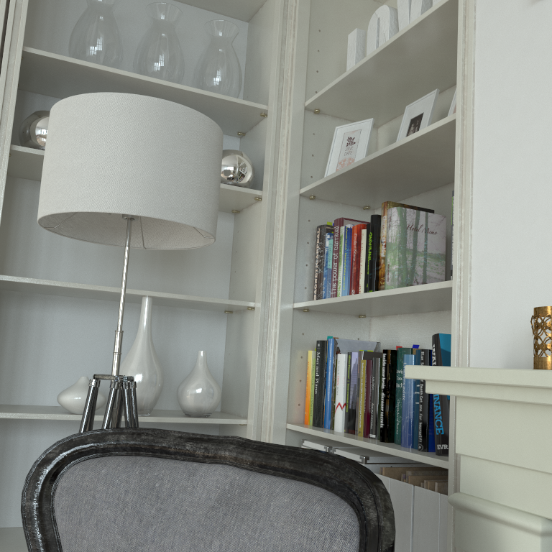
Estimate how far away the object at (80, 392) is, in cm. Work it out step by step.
Opposite edges: (71, 412), (103, 388)
Real span ≈ 12.9 cm
Apparent span = √((103 - 71)² + (412 - 388)²) = 40 px
Focal length ≈ 640 px
Distance = focal length × real span / apparent span = 640 × 12.9 / 40 = 206.4 cm
